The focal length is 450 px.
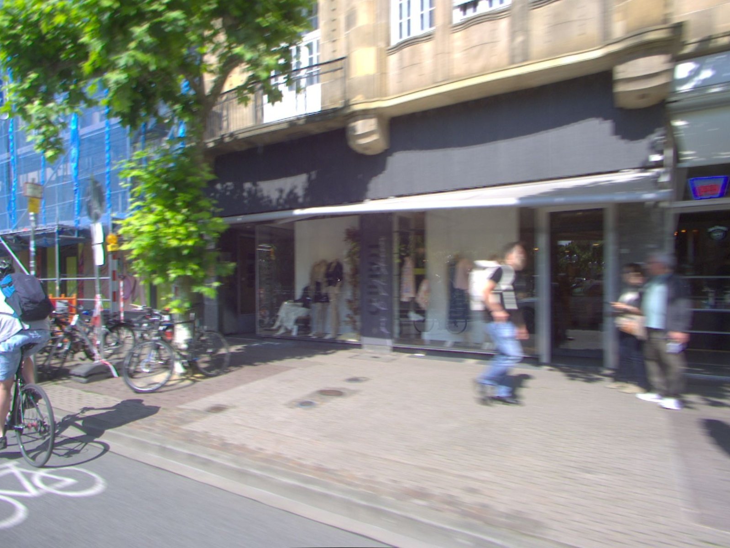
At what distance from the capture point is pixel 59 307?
3597 millimetres

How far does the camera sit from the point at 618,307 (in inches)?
217

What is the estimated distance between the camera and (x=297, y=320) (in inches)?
386

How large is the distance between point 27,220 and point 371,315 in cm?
947

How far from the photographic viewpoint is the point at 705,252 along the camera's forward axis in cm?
1672

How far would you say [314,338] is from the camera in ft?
30.4

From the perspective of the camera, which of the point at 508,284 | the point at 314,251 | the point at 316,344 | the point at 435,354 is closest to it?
the point at 508,284

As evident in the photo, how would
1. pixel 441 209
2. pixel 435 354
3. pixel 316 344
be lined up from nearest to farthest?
pixel 441 209 → pixel 435 354 → pixel 316 344

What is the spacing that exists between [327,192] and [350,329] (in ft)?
9.34

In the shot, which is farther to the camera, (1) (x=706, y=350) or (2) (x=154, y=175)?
(1) (x=706, y=350)

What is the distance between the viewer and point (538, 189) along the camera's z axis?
262 inches

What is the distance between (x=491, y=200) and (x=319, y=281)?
4.97 m

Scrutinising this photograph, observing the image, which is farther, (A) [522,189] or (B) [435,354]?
(B) [435,354]

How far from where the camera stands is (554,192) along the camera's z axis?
19.8 feet

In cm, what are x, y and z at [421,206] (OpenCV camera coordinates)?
(74, -87, 602)

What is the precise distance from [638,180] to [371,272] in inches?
175

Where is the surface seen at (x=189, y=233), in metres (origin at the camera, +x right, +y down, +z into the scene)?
(-2.48, -0.55, 6.21)

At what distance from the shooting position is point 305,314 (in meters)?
9.96

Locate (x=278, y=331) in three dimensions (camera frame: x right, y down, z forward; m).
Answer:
(-2.04, 1.29, 10.38)

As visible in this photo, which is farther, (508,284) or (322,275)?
(322,275)

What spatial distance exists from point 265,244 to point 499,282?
28.3 feet

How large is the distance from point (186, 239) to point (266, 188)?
3822 millimetres

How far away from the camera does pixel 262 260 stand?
40.5ft
